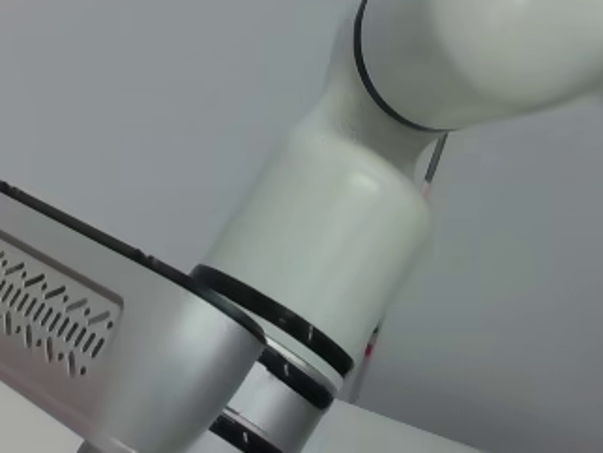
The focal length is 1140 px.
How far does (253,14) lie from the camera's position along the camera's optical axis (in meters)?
0.898

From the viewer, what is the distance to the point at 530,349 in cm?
93.1

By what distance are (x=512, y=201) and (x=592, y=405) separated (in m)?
0.180

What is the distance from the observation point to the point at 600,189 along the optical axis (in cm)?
90.3

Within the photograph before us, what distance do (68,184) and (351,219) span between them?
2.026 ft

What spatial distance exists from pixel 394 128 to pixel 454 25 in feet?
0.153

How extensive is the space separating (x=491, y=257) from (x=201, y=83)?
0.886ft

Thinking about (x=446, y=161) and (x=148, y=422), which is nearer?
(x=148, y=422)

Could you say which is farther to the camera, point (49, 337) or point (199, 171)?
point (199, 171)

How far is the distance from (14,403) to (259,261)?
40.5 centimetres

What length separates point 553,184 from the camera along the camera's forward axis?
905 millimetres

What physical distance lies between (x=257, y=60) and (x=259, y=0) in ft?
0.151

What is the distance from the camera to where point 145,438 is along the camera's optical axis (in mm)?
290

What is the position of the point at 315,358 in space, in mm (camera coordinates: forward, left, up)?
(343, -4, -40)

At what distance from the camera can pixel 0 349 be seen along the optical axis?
306mm

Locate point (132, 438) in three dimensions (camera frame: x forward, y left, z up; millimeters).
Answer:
(289, 43, -55)

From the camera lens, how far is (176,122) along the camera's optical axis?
920 mm

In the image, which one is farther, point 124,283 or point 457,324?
point 457,324

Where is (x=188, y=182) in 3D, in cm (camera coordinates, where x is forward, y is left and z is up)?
(92.9, 9.3, 3.6)

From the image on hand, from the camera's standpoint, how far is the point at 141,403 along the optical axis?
0.287 m

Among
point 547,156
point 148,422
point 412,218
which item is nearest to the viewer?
point 148,422

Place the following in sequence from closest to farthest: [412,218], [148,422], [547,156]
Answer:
[148,422] < [412,218] < [547,156]

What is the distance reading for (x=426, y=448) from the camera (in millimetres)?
850
